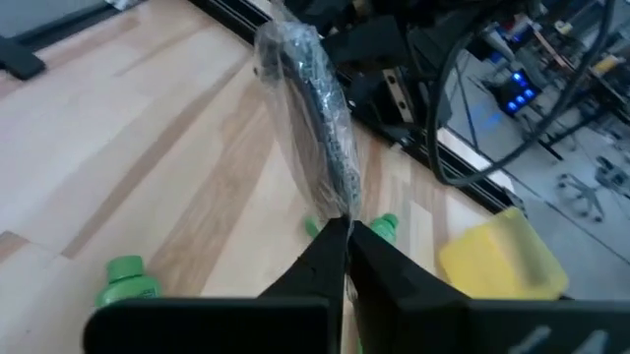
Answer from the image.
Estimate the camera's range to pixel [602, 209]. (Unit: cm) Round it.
453

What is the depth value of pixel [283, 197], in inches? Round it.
14

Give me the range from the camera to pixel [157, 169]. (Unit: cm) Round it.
30

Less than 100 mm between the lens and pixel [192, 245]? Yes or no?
No.

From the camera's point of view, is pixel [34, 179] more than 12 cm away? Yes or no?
Yes.

